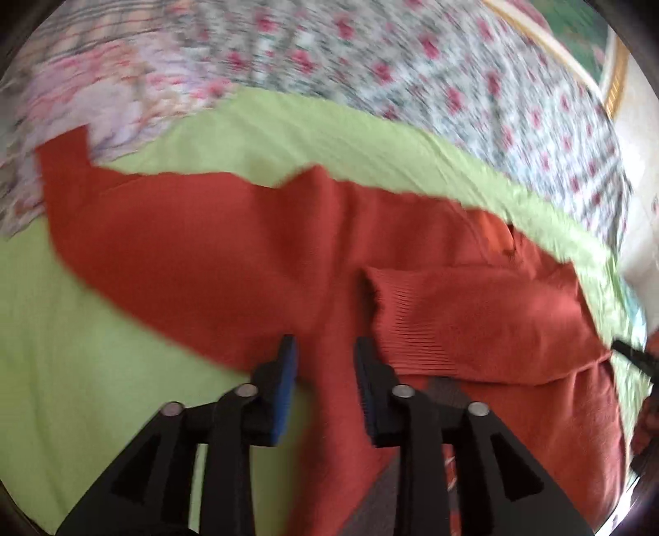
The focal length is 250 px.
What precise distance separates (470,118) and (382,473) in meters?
0.566

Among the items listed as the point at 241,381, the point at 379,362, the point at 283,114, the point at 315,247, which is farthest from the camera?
the point at 283,114

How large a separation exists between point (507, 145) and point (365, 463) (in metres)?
0.606

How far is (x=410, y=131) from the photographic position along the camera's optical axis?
0.397m

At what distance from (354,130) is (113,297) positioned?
1.293ft

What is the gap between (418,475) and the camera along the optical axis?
0.045 meters

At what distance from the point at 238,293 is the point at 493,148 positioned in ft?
1.838

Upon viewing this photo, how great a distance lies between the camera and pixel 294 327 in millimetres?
155

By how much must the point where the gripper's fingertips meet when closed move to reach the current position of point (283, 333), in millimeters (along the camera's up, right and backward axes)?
(0, -25, -22)

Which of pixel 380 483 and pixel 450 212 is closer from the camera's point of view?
pixel 380 483

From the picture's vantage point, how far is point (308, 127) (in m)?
0.342

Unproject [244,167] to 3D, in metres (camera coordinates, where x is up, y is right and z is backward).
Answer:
(0.130, -0.095, -0.270)

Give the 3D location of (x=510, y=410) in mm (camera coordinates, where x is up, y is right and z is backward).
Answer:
(-115, 161, -152)

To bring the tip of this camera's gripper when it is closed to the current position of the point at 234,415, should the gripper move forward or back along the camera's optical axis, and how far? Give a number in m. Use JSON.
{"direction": "back", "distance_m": 0.066}

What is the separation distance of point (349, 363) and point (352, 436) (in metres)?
0.044

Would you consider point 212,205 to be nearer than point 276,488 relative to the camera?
No

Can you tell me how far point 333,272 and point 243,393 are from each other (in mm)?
126

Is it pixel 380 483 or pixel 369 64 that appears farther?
pixel 369 64

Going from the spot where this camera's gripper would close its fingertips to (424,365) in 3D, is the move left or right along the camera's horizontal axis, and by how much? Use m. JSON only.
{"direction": "right", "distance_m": 0.069}

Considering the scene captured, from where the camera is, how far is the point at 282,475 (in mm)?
112

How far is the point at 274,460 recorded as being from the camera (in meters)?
0.117

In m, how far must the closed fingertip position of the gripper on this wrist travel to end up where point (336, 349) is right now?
0.021

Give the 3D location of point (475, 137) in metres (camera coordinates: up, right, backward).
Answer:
(0.290, 0.313, -0.400)

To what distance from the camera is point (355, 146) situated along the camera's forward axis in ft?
1.125

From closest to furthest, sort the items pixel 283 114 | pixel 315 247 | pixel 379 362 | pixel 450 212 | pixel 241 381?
pixel 379 362
pixel 241 381
pixel 315 247
pixel 450 212
pixel 283 114

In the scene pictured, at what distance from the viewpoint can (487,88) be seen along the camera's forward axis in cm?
31.1

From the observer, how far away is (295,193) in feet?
0.745
